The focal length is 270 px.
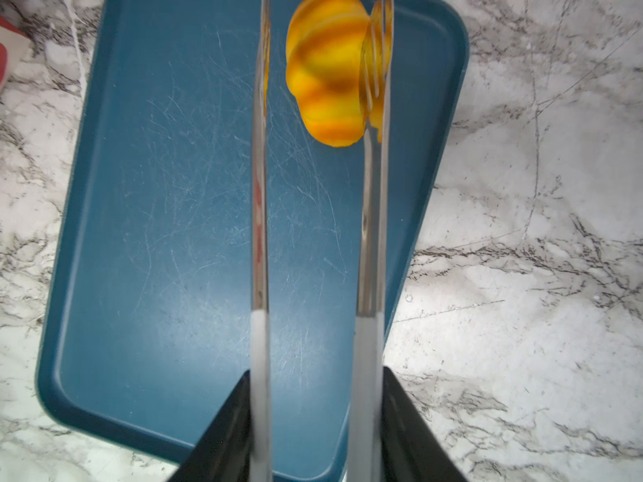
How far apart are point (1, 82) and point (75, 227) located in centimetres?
12.5

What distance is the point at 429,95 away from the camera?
205 millimetres

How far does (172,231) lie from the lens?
21.8cm

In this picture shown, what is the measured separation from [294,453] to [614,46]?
0.391 metres

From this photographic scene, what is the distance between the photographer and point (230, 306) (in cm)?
22.3

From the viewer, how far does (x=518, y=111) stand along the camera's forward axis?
0.209 m

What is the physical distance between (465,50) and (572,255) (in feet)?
0.559

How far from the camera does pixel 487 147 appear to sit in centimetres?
21.2

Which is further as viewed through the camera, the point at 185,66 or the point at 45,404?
the point at 45,404

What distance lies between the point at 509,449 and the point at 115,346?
345mm

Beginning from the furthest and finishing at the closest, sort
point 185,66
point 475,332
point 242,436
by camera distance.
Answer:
1. point 475,332
2. point 185,66
3. point 242,436

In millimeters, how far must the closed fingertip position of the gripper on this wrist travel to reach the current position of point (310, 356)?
137

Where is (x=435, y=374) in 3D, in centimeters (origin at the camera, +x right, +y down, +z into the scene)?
(9.5, 10.4, 23.1)

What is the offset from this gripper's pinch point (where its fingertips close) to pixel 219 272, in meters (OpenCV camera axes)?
(-0.083, -0.024, 0.124)

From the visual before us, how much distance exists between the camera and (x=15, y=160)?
8.73 inches

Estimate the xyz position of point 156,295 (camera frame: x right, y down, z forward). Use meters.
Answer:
(-0.139, 0.043, 0.224)

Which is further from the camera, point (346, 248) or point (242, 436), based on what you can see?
point (346, 248)

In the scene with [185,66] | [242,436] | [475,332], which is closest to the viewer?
[242,436]

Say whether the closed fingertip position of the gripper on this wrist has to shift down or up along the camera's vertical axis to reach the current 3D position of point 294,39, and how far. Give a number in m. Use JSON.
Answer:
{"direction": "up", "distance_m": 0.161}

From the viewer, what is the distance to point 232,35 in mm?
202

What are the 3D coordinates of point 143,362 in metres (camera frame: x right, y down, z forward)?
(-0.154, 0.097, 0.231)

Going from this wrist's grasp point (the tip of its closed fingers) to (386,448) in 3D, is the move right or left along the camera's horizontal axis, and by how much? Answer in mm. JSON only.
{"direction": "right", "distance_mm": 20}

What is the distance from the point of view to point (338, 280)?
219 mm

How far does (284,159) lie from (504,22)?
0.192 metres

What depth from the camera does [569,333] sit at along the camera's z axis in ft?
0.738

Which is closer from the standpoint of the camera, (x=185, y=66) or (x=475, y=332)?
(x=185, y=66)

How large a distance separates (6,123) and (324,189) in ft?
0.901
